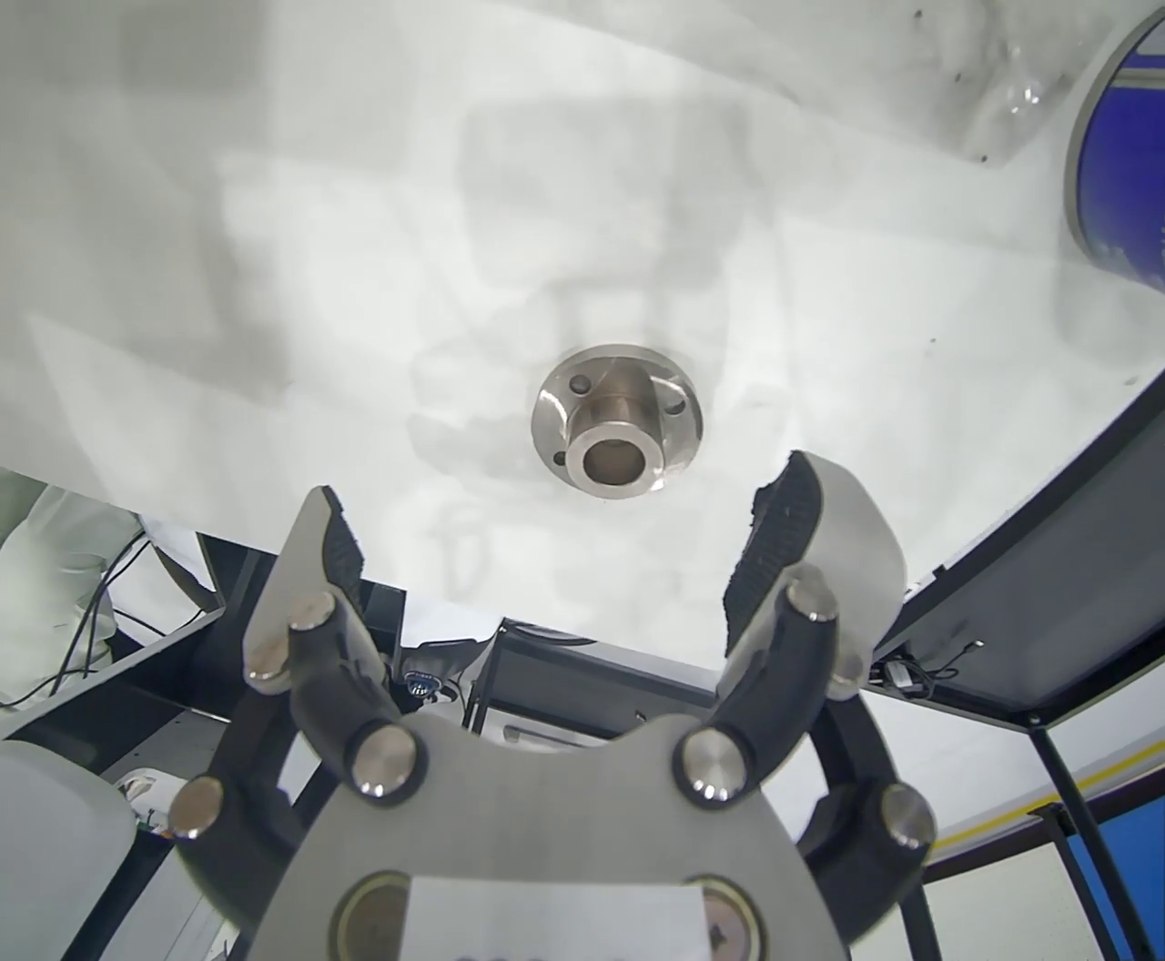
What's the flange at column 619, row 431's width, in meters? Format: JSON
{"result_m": 0.057}
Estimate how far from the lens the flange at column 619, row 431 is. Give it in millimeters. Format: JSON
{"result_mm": 125}
